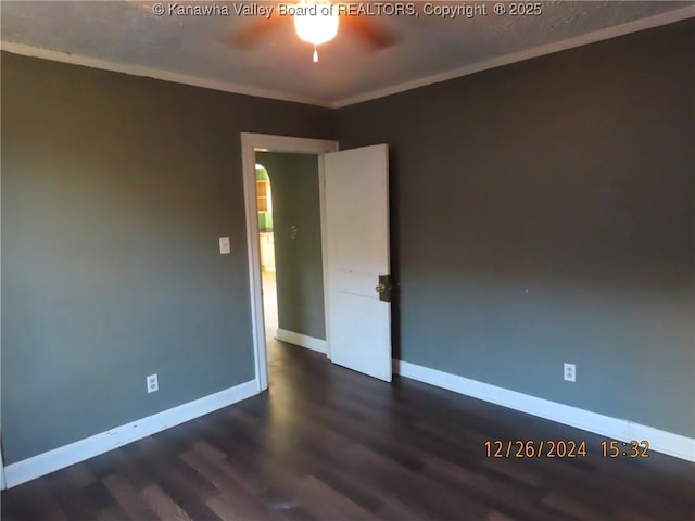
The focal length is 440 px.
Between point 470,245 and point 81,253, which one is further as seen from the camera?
point 470,245

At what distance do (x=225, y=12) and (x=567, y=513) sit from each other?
2727 mm

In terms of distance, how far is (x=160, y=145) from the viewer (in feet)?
9.05

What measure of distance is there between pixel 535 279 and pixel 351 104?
81.4 inches

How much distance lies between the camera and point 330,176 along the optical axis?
3.70 m

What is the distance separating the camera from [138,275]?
270cm

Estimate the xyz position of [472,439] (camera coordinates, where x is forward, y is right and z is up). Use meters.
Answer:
(2.64, 0.76, -1.08)

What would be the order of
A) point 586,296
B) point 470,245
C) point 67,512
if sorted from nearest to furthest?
point 67,512, point 586,296, point 470,245

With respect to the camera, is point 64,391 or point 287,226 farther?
point 287,226

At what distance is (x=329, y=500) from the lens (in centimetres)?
213

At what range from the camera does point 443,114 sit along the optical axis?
312 cm

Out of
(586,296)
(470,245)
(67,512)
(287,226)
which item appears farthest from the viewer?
(287,226)

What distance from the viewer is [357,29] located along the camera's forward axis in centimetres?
217

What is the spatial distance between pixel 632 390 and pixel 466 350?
1.04m

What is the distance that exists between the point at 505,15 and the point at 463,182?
1.17 meters

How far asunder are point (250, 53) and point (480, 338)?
7.78ft

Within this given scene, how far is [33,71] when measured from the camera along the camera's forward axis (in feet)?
7.43

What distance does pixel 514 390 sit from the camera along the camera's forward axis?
298cm

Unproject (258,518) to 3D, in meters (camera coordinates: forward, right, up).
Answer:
(2.02, -0.41, -1.19)

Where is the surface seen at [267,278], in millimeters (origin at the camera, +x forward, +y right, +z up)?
(8469, -1546, -347)

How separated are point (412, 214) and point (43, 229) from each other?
2386 mm

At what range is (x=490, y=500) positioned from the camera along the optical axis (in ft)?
6.86
